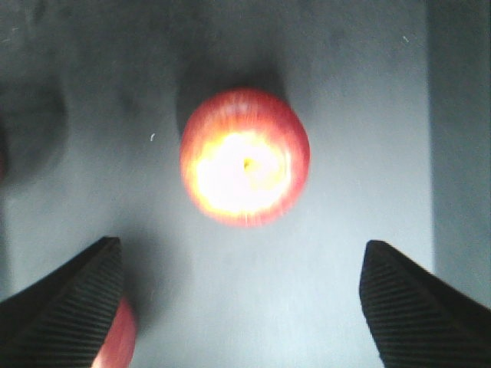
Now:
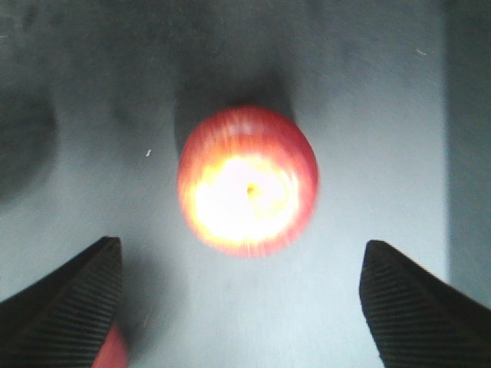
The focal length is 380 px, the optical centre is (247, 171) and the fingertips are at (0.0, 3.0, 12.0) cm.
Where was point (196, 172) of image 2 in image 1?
[196, 148]
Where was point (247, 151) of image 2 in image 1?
[243, 128]
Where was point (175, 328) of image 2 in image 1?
[179, 301]
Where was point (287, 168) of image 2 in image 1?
[280, 143]
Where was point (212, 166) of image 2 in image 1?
[211, 142]
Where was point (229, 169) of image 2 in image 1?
[227, 144]
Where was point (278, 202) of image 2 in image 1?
[273, 175]
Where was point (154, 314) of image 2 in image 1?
[160, 288]
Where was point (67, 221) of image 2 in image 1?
[77, 202]
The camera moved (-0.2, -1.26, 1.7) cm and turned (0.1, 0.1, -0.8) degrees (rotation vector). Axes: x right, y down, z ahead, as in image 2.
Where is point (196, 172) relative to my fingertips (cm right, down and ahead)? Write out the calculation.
In image 1: (196, 148)
Lens distortion: small
Corrected for the turn = (196, 148) rotated by (-0.1, -0.1, 0.8) degrees = (196, 148)
Parallax in y = 148 - 172 = -24 px
Pixels from centre = 148 - 171 = -23 px
Depth = (focal length × move down - pixels from centre × move ahead) / parallax = (380 × (-1.26) - (-23) × 1.7) / (-24) = (-478.8 - (-39.1)) / (-24) = -439.7 / (-24) = 18.3 cm
Right of the camera = (x - centre x) × depth / focal length = (196 - 247) × 18.3 / 380 = -2.5 cm
Down from the camera = (y - centre y) × depth / focal length = (172 - 171) × 18.3 / 380 = 0.0 cm
Offset = (right, down, depth) - fingertips = (-2.5, 0.0, 18.3) - (0.0, 3.0, 12.0) = (-2.5, -3.0, 6.3) cm
Between the fingers? no
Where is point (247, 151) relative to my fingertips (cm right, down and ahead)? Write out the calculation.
In image 1: (243, 128)
Lens distortion: small
Corrected for the turn = (243, 128) rotated by (-0.1, -0.1, 0.8) degrees = (243, 129)
Parallax in y = 129 - 151 = -22 px
Pixels from centre = 129 - 171 = -42 px
Depth = (focal length × move down - pixels from centre × move ahead) / parallax = (380 × (-1.26) - (-42) × 1.7) / (-22) = (-478.8 - (-71.4)) / (-22) = -407.4 / (-22) = 18.5 cm
Right of the camera = (x - centre x) × depth / focal length = (247 - 247) × 18.5 / 380 = 0.0 cm
Down from the camera = (y - centre y) × depth / focal length = (151 - 171) × 18.5 / 380 = -1.0 cm
Offset = (right, down, depth) - fingertips = (0.0, -1.0, 18.5) - (0.0, 3.0, 12.0) = (0.0, -4.0, 6.5) cm
Between the fingers? no
